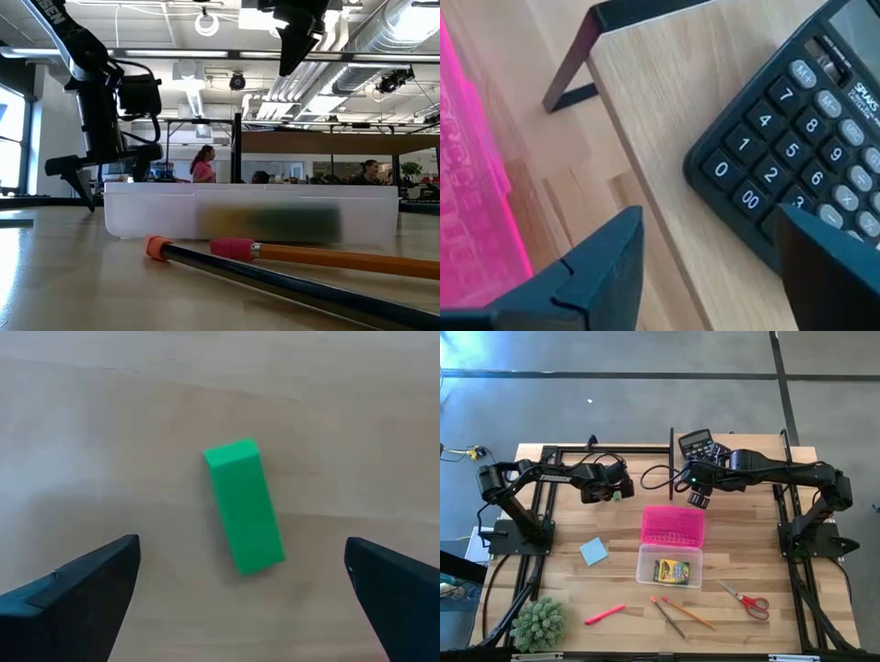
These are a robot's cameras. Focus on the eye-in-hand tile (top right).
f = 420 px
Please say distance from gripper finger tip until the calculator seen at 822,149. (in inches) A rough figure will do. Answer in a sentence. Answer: From the fingertips, the distance to the calculator seen at 822,149 comes to 5 inches.
